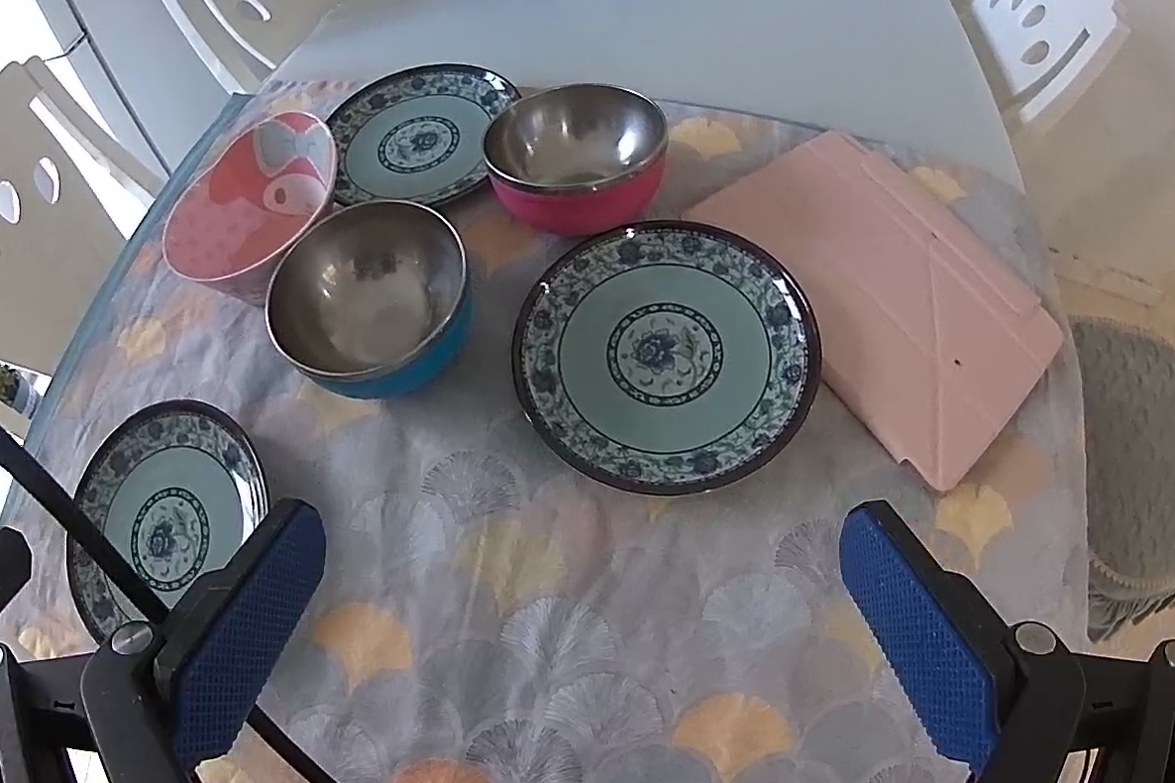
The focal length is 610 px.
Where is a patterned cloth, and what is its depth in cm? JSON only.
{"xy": [644, 705], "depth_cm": 25.6}
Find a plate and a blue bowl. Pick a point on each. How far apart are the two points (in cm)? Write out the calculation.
Plate: at (666, 347), depth ≈ 35.5 cm
Blue bowl: at (369, 302), depth ≈ 35.3 cm
Difference across the image ≈ 17.9 cm
Depth difference = 35.5 - 35.3 = 0.2 cm
Distance = sqrt(difference across the image^2 + depth difference^2) = sqrt(17.9^2 + 0.2^2) = 17.9 cm
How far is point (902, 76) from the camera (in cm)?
51.5
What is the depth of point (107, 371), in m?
0.368
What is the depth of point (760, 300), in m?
0.358
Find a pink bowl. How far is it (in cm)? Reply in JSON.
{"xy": [242, 213], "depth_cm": 41.3}
